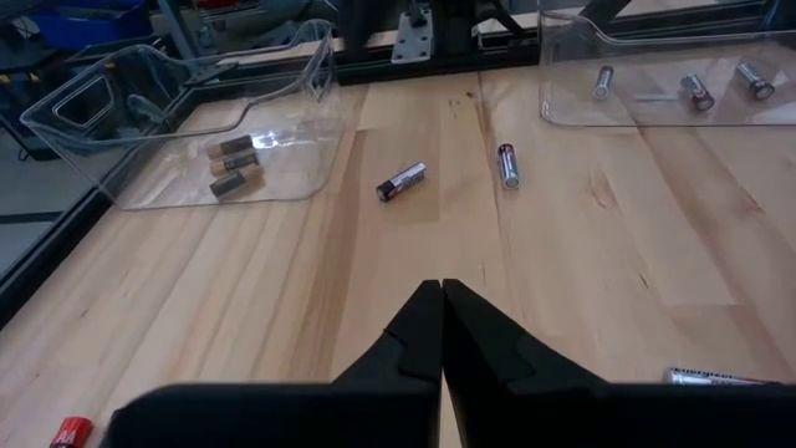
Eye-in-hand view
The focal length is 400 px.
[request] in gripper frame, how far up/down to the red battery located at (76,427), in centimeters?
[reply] Down: 13.3 centimeters.
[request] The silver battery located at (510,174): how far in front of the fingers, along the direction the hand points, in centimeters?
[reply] Approximately 23.5 centimeters.
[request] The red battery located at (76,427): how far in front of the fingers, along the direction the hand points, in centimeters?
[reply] Approximately 8.1 centimeters.
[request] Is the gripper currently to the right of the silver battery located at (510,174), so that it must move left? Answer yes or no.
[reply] No.
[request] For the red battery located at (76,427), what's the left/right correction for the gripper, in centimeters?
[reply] Left: 19.9 centimeters.
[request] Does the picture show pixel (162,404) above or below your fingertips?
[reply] Below.
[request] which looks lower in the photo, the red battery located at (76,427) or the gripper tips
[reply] The red battery located at (76,427).
